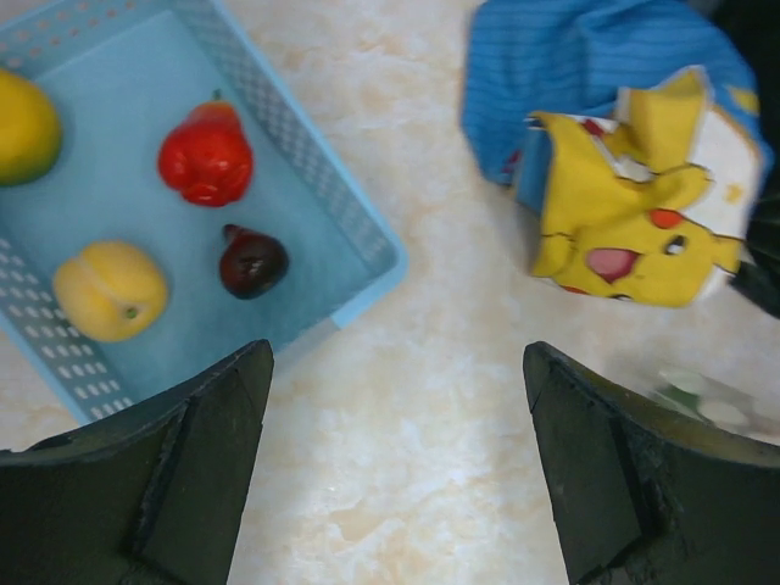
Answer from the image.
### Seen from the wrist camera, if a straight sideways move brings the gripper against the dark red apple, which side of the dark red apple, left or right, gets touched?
right

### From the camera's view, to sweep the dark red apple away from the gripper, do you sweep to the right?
no

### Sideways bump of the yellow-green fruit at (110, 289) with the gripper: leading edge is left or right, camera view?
left

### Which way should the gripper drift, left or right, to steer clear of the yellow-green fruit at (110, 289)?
right

